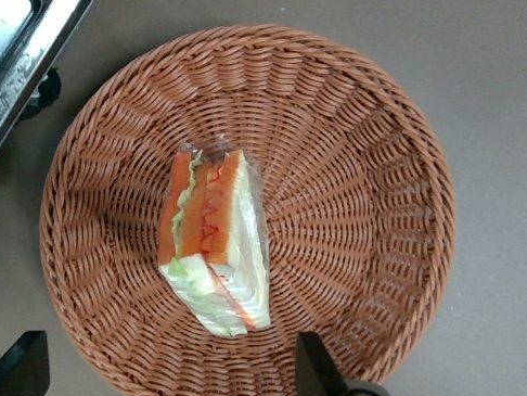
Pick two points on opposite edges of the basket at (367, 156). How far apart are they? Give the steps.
Real size ~ 28.9 cm
Edges: (63, 323), (429, 129)
Apparent size = sqrt((429 - 63)**2 + (323 - 129)**2) = 414 px
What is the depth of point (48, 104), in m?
0.312
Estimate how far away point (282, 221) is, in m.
0.328
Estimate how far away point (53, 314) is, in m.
0.356
